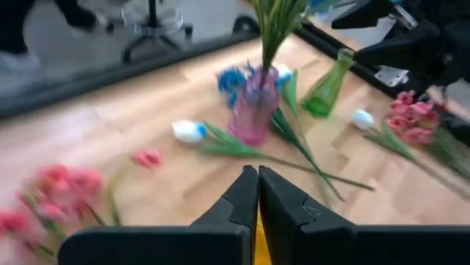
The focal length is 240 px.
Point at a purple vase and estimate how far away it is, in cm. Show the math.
Location: (257, 103)
Endpoints: (236, 99), (274, 110)
Apparent size = √((274 − 236)² + (110 − 99)²) = 40 px
Actual size ≈ 5.6 cm
Depth = focal length × actual size ÷ apparent size = 240 × 5.6 ÷ 40 = 33.6 cm
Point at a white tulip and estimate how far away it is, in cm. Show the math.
Location: (361, 117)
Endpoints: (354, 111), (371, 128)
Apparent size = √((371 − 354)² + (128 − 111)²) = 24 px
Actual size ≈ 4.6 cm
Depth = focal length × actual size ÷ apparent size = 240 × 4.6 ÷ 24 = 46.0 cm
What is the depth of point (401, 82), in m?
0.58
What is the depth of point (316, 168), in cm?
38.7
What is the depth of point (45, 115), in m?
0.35
